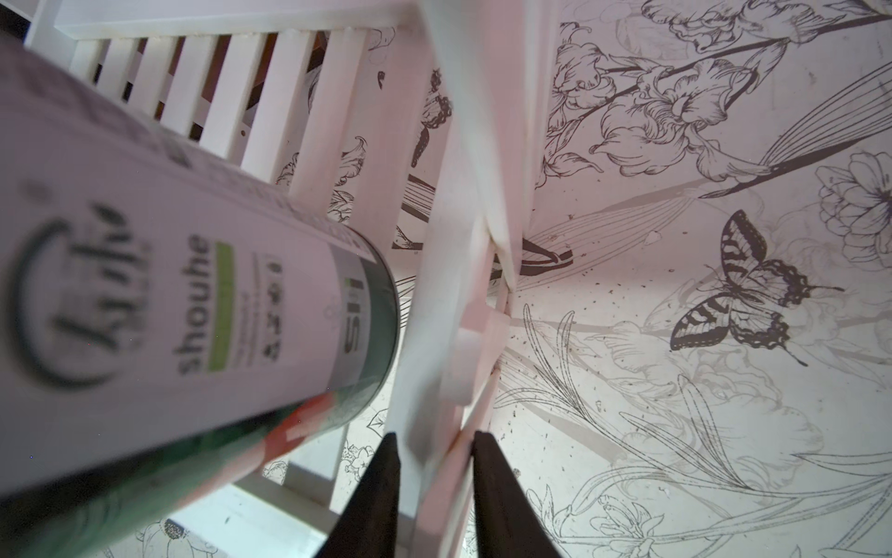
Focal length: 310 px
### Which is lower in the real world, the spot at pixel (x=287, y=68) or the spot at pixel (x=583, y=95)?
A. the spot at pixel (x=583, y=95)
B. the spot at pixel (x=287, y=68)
A. the spot at pixel (x=583, y=95)

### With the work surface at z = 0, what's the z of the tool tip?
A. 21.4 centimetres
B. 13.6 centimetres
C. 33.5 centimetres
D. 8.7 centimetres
B. 13.6 centimetres

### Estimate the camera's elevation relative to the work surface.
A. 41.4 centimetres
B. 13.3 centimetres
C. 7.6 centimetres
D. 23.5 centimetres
D. 23.5 centimetres

